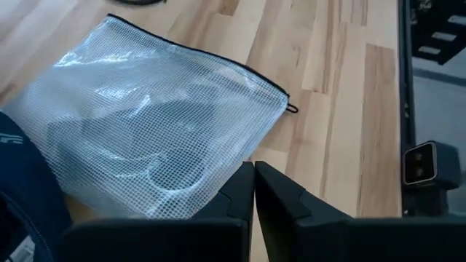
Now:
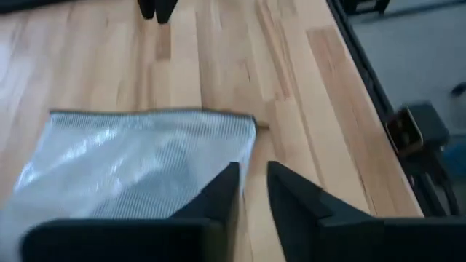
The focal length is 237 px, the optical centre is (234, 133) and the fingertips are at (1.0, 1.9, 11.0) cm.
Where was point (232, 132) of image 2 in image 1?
[265, 99]
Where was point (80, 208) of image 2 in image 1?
[105, 104]
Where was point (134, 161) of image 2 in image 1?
[168, 86]
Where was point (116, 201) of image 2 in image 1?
[140, 110]
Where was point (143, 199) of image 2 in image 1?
[165, 119]
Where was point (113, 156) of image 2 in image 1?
[151, 74]
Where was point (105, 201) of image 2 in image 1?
[131, 107]
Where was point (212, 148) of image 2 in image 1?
[242, 104]
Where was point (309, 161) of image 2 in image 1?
[320, 157]
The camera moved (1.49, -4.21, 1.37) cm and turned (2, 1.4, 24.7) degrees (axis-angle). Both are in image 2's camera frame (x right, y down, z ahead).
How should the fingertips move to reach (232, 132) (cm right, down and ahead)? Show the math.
In image 1: (265, 99)
Lens distortion: small
Without the rotation = (265, 99) rotated by (-2, -1.4, -24.7) degrees = (244, 99)
Disparity in y = 99 - 132 = -33 px
Pixels from centre = 99 - 133 = -34 px
Depth = (focal length * move down - pixels from centre * move ahead) / disparity = (237 * (-4.21) - (-34) * 1.37) / (-33) = (-997.77 - (-46.58)) / (-33) = -951.19 / (-33) = 28.8 cm
Right of the camera = (x - centre x) * depth / focal length = (232 - 234) * 28.8 / 237 = -0.2 cm
Down from the camera = (y - centre y) * depth / focal length = (132 - 133) * 28.8 / 237 = -0.1 cm
From the fingertips = (right, down, depth) - fingertips = (-0.2, -0.1, 28.8) - (1.0, 1.9, 11.0) = (-1.2, -2.0, 17.8) cm
Between the fingers? no
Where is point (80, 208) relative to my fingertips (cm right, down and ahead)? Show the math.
In image 1: (105, 104)
Lens distortion: small
Without the rotation = (105, 104) rotated by (-2, -1.4, -24.7) degrees = (99, 170)
Disparity in y = 170 - 208 = -38 px
Pixels from centre = 170 - 133 = 37 px
Depth = (focal length * move down - pixels from centre * move ahead) / disparity = (237 * (-4.21) - 37 * 1.37) / (-38) = (-997.77 - 50.69) / (-38) = -1048.46 / (-38) = 27.6 cm
Right of the camera: about -18.2 cm
Down from the camera: about 8.9 cm
From the fingertips = (right, down, depth) - fingertips = (-18.2, 8.9, 27.6) - (1.0, 1.9, 11.0) = (-19.2, 7.0, 16.6) cm
Between the fingers? no
